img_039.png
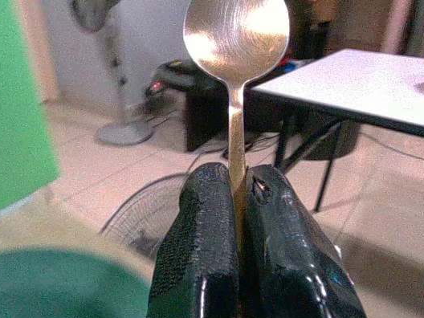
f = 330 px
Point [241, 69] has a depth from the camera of 0.12 meters.
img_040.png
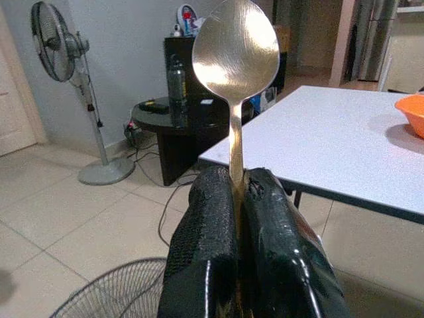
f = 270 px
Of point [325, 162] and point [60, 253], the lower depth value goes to point [325, 162].
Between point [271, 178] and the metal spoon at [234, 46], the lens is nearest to point [271, 178].
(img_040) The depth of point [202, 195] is 0.07 meters.
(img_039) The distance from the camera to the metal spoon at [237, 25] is 0.12 meters.
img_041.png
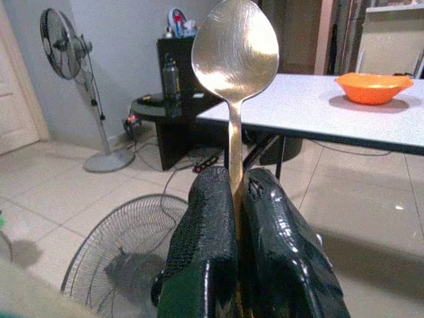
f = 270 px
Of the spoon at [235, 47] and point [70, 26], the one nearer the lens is the spoon at [235, 47].
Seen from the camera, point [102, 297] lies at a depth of 0.60 meters.
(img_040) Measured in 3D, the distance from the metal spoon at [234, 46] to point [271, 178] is 0.06 meters.
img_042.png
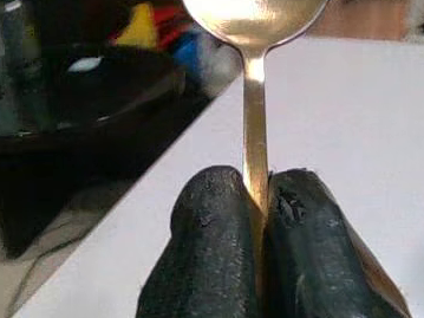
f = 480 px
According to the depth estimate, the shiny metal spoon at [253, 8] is 0.12 meters from the camera.
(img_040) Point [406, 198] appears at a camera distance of 0.37 meters.
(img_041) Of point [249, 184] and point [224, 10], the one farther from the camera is point [224, 10].
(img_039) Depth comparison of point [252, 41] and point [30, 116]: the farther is point [30, 116].
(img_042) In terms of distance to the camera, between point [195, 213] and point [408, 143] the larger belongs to point [408, 143].
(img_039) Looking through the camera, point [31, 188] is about 0.35 meters away.
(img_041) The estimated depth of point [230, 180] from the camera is 0.09 meters.
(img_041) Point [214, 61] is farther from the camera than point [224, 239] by 0.06 meters.
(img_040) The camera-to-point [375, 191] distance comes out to 0.38 meters.
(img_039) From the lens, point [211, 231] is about 0.06 meters away.
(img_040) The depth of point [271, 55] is 0.11 meters.
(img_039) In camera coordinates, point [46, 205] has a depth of 0.35 meters.
